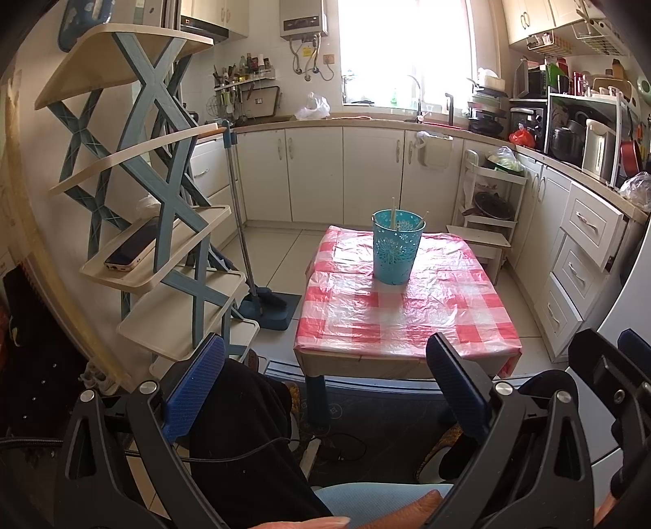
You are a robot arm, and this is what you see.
What's the camera depth reading for the blue-and-cream folding rack seen at [163, 228]? Report lengths in cm. Answer: about 28.4 centimeters
Where in the image do you see a teal perforated holder, and how far from the camera (in cm)? Answer: [397, 247], 55.8 centimeters
From the camera, how far is the spot at pixel [286, 169]? Report lengths in cm. Answer: about 157.7 centimeters
At which pixel can you see a red-and-white checked cloth, and how far away, in cm? Answer: [407, 313], 53.8 centimeters
What depth would a depth sensor at the camera report for the spot at pixel [293, 175]? Report lengths in cm. Answer: about 159.7 centimeters
